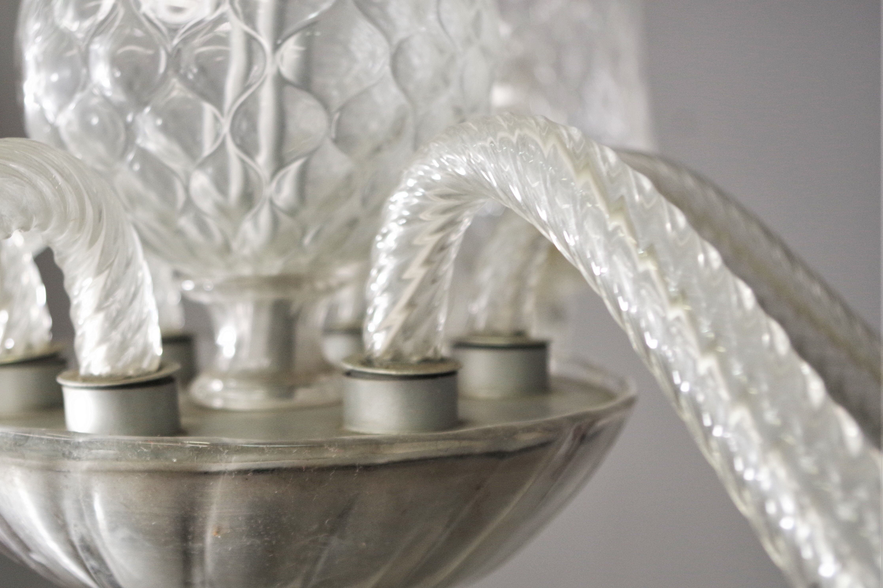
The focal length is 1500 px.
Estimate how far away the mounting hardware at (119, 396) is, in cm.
50.8
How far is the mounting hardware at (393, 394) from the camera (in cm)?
51.0
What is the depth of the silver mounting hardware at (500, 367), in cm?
59.4
